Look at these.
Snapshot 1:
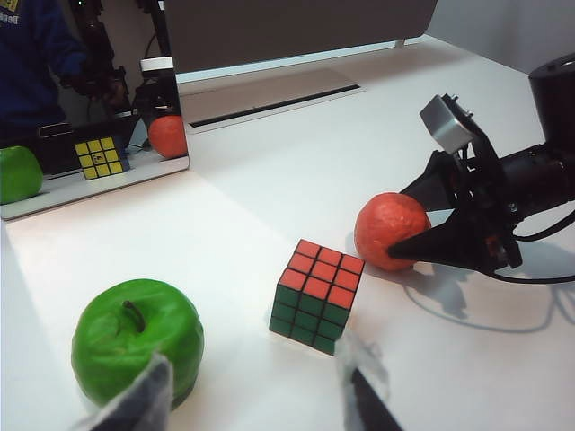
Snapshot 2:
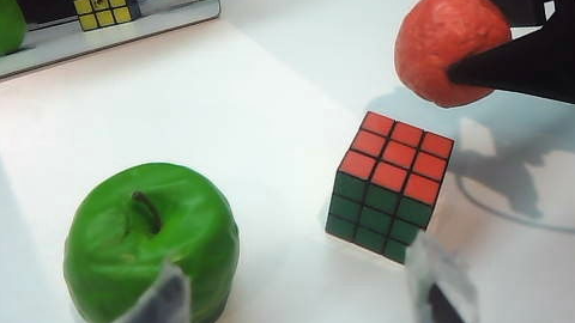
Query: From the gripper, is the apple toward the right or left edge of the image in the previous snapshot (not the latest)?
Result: Left
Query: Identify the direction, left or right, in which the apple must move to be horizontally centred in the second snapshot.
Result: Right
